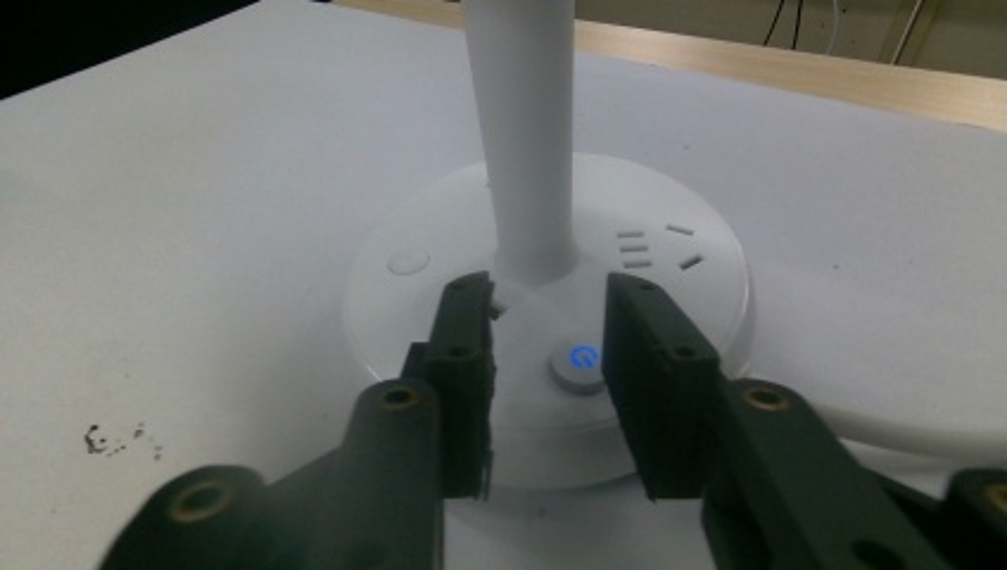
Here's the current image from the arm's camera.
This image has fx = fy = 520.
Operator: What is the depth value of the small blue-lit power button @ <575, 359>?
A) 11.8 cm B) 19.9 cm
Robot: A
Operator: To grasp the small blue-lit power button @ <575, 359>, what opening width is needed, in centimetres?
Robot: 1.1 cm
